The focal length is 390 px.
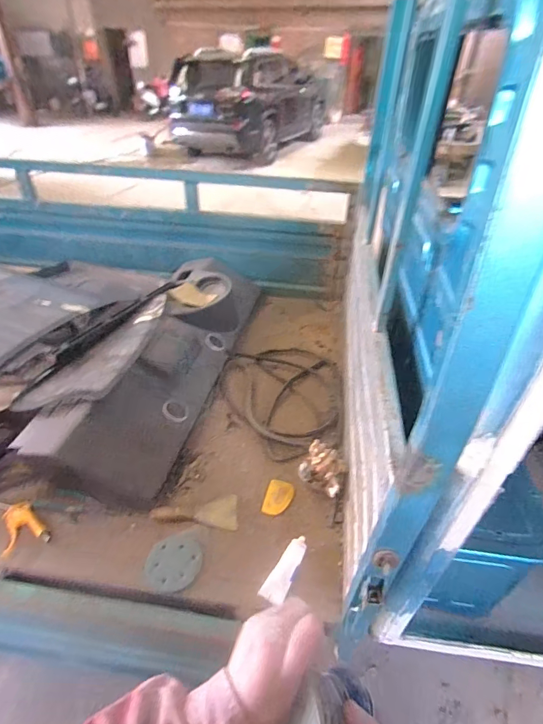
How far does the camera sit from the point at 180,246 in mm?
1897

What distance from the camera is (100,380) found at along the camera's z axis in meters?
1.08

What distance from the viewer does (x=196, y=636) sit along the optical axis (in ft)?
2.51

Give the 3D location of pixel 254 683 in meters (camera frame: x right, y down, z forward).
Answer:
(-0.015, 0.284, 0.327)

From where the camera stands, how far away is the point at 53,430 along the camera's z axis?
37.53 inches

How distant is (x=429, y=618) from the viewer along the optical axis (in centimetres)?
97.0

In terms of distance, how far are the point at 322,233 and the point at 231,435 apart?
3.523 feet

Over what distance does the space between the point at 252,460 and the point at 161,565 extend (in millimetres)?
350

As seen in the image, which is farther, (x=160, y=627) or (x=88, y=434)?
(x=88, y=434)

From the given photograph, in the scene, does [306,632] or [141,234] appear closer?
[306,632]

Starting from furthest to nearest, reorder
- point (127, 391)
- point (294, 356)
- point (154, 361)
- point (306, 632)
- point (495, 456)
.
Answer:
point (294, 356), point (154, 361), point (127, 391), point (495, 456), point (306, 632)

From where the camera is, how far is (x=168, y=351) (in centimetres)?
122.5

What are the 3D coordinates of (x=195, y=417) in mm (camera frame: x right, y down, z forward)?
(-228, 168, 1154)

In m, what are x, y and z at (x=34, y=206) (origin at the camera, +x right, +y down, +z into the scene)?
(-1.167, -0.756, 1.965)

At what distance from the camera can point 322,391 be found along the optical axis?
49.96 inches

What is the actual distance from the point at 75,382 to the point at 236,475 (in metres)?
0.52

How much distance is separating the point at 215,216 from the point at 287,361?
83.5cm

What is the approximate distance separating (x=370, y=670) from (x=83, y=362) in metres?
1.36

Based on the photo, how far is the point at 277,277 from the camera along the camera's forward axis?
1970 millimetres

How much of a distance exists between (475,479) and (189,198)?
1633 mm

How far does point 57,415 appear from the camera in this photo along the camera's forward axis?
3.273 feet

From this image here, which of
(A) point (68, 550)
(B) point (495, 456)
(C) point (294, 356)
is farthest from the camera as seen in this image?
(C) point (294, 356)

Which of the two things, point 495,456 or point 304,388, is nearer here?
point 495,456
